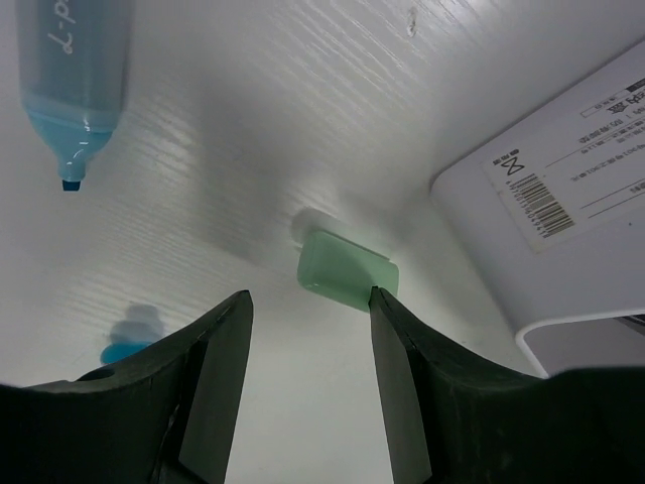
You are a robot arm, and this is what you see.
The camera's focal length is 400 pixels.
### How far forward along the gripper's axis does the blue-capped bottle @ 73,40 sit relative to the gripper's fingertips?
0.8 inches.

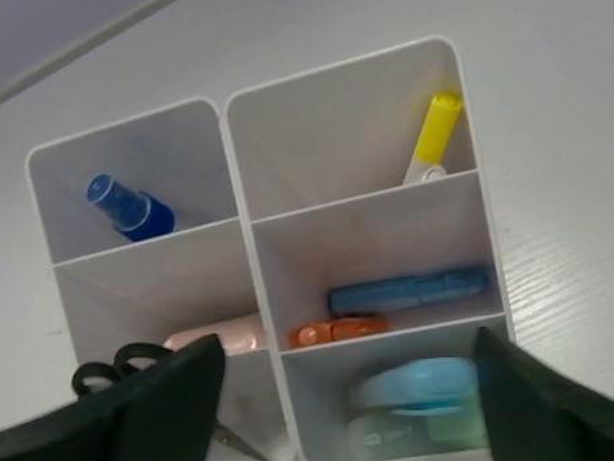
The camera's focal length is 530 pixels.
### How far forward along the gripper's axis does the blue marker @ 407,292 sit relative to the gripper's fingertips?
3.8 inches.

